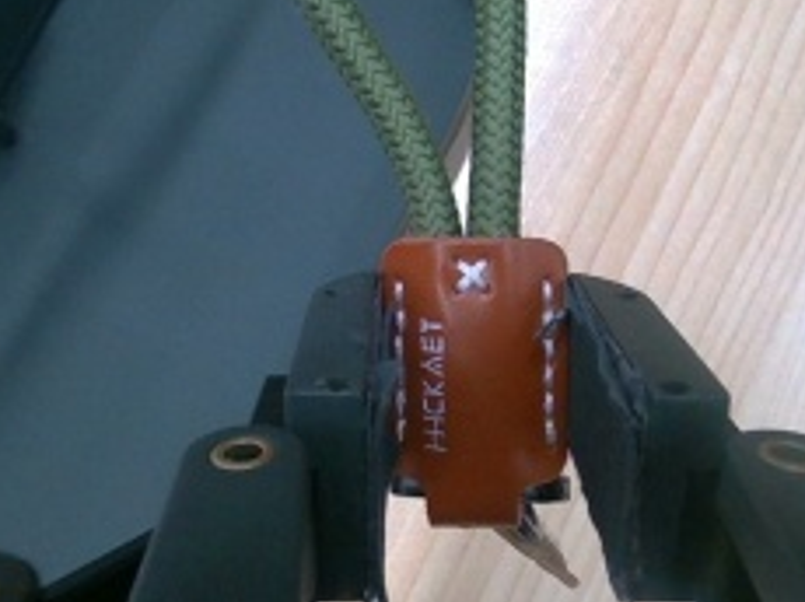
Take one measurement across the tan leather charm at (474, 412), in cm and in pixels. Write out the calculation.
True size ≈ 3.7 cm
Opposite edges: (474, 239), (474, 523)
Apparent size = 523 - 239 = 284 px
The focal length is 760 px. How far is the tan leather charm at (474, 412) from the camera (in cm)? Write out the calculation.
Distance from the camera = focal length * true size / apparent size = 760 * 3.7 / 284 = 9.9 cm
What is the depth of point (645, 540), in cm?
8.2
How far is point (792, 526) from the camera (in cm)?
6.6
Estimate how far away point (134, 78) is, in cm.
26.7
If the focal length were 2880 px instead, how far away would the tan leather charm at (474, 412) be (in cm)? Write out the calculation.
Distance from the camera = focal length * true size / apparent size = 2880 * 3.7 / 284 = 37.5 cm
